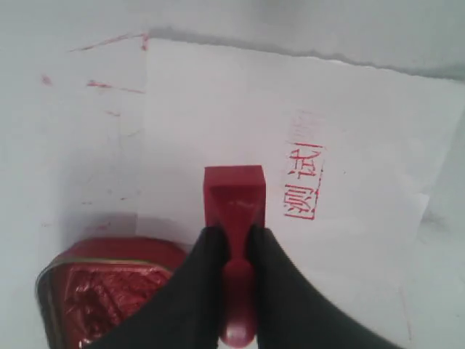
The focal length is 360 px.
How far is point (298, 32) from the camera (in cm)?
16.3
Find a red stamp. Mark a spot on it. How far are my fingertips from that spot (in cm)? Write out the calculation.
Where the fingertips would meet: at (236, 253), depth ~ 12.0 cm
Red stamp: at (306, 158), depth ~ 18.1 cm
Ahead = object depth - fingertip depth = 18.1 - 12.0 = 6.1 cm
Right of the fingertips ~ 3.6 cm
Down from the fingertips ~ -3.2 cm
Total distance = sqrt(ahead**2 + right**2 + down**2) = sqrt(6.1**2 + 3.6**2 + (-3.2)**2) = 7.8 cm
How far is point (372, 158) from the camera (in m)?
0.18
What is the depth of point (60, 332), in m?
0.21
